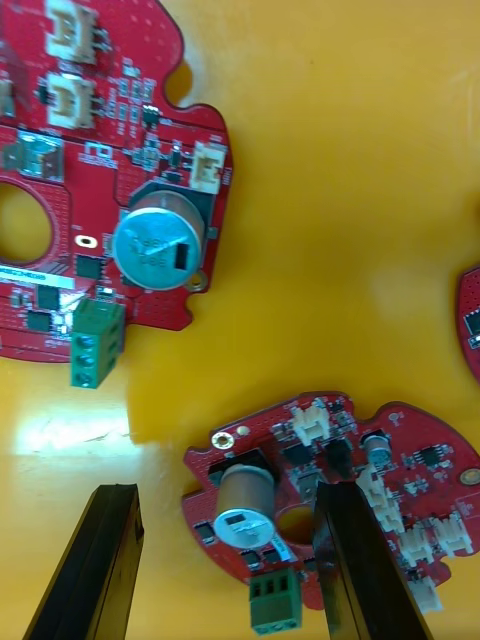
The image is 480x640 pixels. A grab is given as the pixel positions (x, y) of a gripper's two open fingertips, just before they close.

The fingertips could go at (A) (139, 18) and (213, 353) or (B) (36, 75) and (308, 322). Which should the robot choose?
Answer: A

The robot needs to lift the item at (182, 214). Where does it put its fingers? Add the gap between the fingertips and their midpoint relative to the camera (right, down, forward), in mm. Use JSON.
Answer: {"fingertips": [[104, 190], [234, 275]], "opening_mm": 31, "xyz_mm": [-12, -16, 81]}

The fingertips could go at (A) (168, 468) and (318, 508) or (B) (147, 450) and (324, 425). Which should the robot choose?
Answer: A

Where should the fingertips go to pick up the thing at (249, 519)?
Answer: [[178, 481], [311, 493]]

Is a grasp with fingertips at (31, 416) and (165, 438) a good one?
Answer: No

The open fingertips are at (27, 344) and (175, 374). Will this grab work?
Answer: Yes

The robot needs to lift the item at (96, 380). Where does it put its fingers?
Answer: [[30, 322], [163, 354]]

